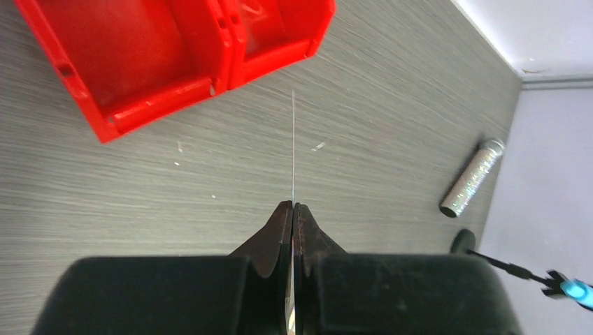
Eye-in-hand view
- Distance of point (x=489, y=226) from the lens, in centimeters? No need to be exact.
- 86 centimeters
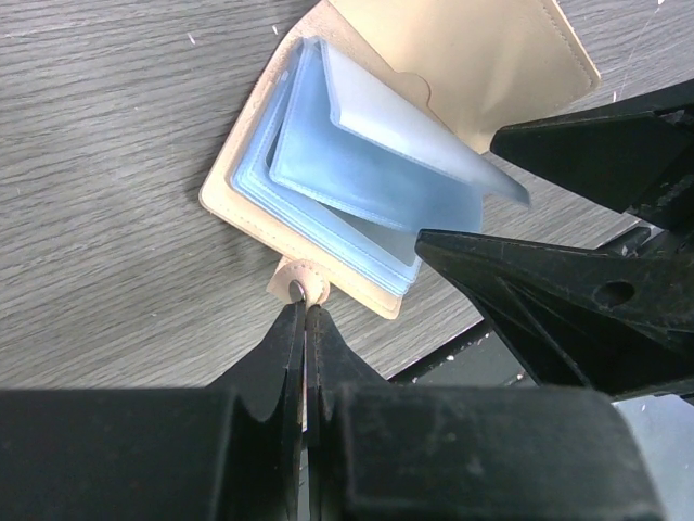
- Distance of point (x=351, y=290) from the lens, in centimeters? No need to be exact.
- 19 centimeters
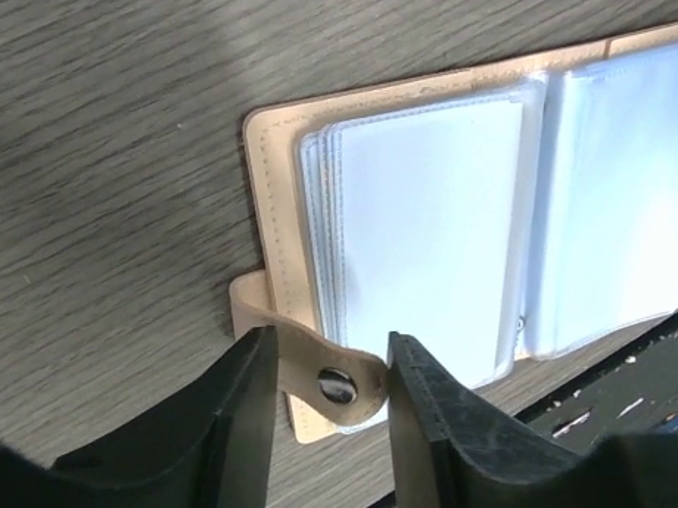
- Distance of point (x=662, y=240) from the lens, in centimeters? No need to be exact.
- 22 centimeters
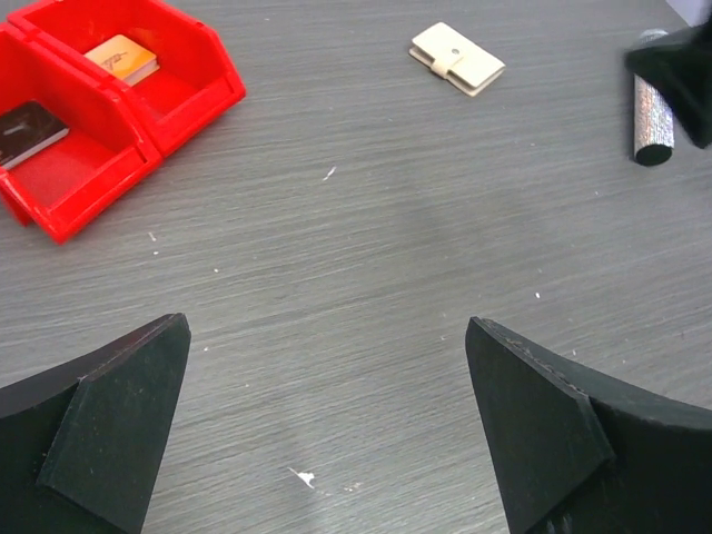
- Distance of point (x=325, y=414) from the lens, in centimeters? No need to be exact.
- 38 centimeters
